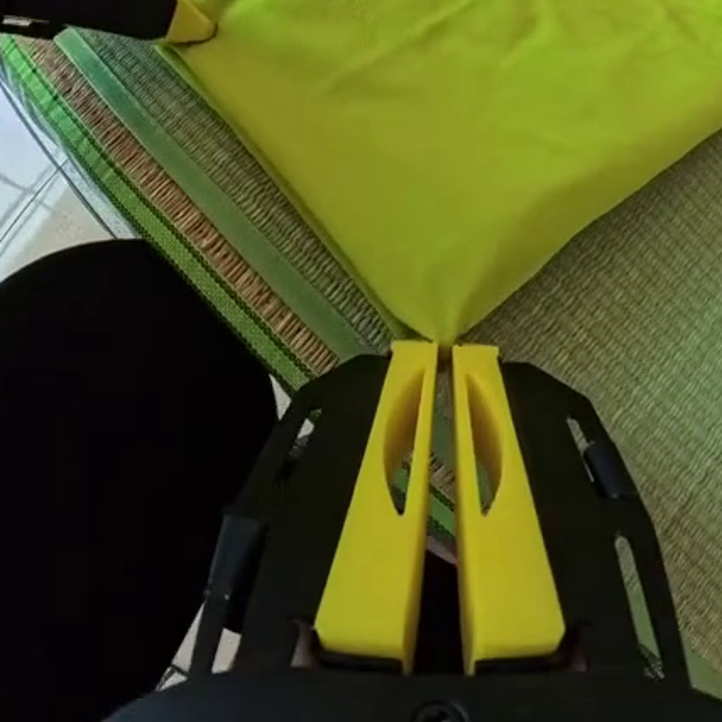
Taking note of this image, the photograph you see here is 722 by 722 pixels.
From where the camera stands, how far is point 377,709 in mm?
47

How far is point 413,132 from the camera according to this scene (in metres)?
0.229

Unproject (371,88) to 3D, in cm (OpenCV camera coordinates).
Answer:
(0.1, -14.7, 23.2)

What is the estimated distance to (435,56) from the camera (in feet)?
0.751

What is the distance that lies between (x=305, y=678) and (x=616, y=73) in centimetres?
30.7

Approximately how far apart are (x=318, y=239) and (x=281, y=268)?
2.4 centimetres

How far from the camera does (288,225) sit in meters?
0.244

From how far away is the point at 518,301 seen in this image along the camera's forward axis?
0.237 meters

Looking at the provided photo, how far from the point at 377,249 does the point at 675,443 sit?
0.642ft

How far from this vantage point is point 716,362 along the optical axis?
0.225 metres

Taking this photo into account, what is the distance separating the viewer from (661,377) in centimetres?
22.7

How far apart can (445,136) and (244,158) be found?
112mm

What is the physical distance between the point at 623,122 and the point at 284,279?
203 mm

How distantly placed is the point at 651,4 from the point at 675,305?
218 millimetres

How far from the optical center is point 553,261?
239 millimetres

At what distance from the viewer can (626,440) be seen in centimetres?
22.4

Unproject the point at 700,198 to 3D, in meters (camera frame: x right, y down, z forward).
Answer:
(0.214, -0.106, 0.239)

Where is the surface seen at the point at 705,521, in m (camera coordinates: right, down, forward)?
(0.194, 0.094, 0.212)
